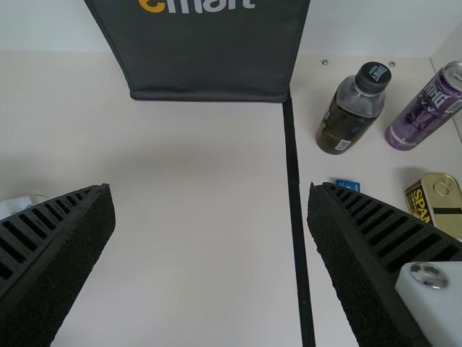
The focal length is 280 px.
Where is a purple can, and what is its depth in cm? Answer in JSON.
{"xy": [437, 103], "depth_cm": 39.6}
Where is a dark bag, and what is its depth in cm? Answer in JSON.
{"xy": [180, 50], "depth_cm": 44.0}
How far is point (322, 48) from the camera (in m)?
0.59
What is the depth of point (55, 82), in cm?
55.8
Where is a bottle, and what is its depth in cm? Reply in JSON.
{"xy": [358, 100], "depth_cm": 38.2}
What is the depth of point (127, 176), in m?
0.47
